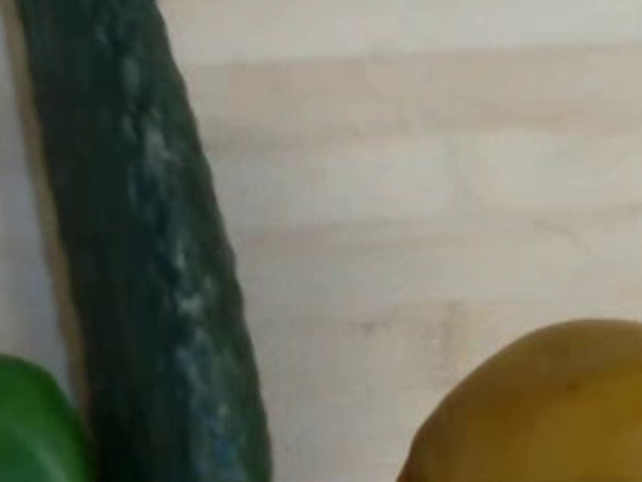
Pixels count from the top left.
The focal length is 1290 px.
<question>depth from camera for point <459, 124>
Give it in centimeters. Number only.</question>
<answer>35.5</answer>
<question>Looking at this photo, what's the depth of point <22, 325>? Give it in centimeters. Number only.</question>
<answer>32.0</answer>
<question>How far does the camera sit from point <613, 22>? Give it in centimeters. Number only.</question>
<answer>37.3</answer>
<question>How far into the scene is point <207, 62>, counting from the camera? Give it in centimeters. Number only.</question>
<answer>35.1</answer>
